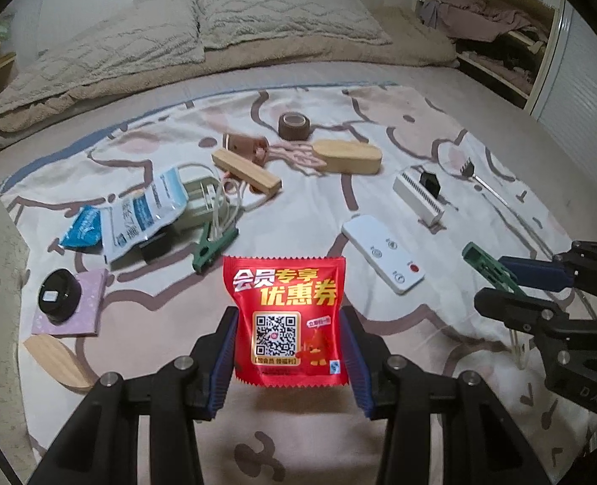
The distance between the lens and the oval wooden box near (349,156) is 28.2 centimeters.
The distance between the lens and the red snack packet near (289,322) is 11.6 centimeters.
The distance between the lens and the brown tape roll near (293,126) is 31.0 centimeters.
